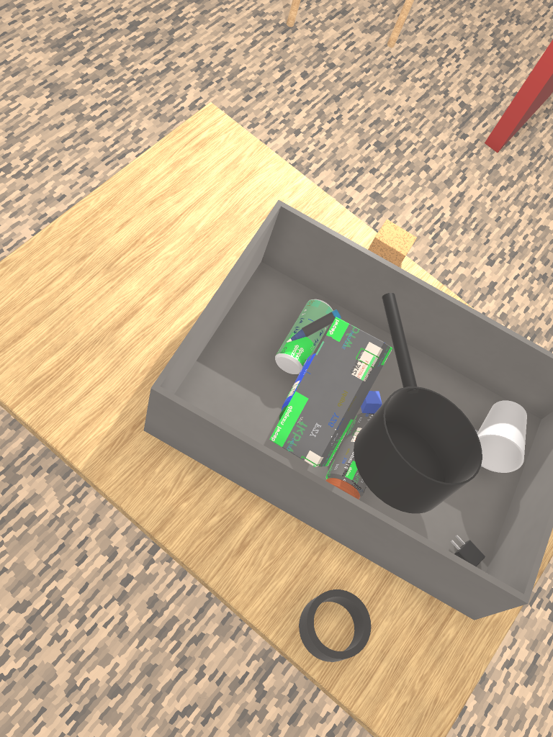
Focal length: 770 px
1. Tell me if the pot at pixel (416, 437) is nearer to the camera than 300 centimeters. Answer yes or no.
Yes.
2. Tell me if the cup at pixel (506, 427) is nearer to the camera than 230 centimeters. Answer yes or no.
Yes.
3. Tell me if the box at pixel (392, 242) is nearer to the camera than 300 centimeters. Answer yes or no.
Yes.
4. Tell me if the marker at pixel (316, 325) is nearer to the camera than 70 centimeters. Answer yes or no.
No.
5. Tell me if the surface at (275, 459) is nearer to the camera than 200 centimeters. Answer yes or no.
Yes.
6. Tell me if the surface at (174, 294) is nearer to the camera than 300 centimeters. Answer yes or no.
Yes.
